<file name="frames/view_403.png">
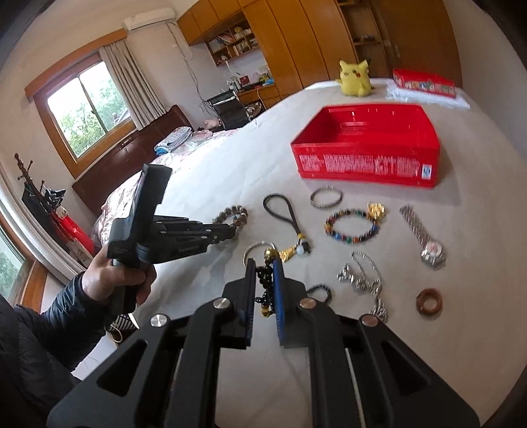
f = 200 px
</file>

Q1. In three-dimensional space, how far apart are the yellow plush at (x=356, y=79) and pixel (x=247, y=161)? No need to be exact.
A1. It comes to 22 in.

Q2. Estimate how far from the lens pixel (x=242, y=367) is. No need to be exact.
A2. Depth: 6 in.

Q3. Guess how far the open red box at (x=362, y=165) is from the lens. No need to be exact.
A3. It's roughly 11 in from the lens.

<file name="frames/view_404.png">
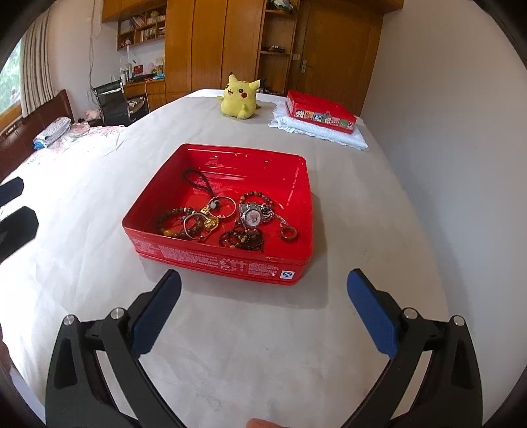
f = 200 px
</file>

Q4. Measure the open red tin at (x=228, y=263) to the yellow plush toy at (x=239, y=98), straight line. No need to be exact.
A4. About 22 in.

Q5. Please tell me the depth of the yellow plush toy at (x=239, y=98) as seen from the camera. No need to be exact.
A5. 23 in from the camera.

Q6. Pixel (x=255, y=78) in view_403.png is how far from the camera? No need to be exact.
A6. It's 111 in away.

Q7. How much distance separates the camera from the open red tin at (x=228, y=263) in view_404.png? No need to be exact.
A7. Maybe 9 in.

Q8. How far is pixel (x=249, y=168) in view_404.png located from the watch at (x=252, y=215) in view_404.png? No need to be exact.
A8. Looks like 6 in.

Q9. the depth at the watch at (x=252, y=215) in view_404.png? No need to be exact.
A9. It's 12 in away.

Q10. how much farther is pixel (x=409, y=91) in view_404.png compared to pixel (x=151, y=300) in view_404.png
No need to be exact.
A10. 39 in behind.

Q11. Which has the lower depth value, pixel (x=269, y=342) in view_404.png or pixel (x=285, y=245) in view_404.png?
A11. I'd say pixel (x=269, y=342) in view_404.png.

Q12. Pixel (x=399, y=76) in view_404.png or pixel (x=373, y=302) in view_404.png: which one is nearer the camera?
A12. That would be pixel (x=373, y=302) in view_404.png.

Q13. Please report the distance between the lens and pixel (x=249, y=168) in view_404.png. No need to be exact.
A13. Around 16 in.

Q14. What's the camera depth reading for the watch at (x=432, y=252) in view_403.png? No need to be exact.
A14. 6 in.

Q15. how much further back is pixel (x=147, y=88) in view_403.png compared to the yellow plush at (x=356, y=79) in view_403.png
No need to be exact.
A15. It's 53 in farther away.

